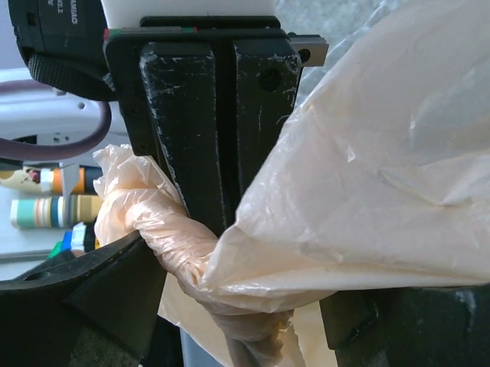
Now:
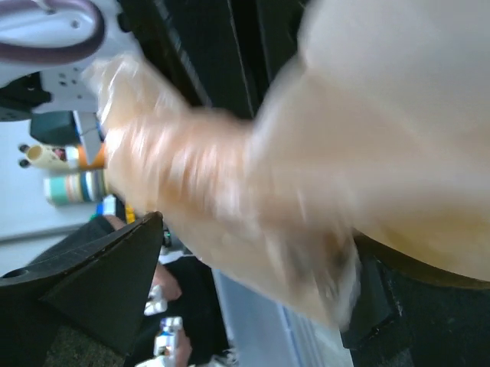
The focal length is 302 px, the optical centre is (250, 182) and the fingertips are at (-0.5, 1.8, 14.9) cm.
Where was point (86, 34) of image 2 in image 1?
[97, 126]
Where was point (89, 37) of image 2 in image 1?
[99, 129]
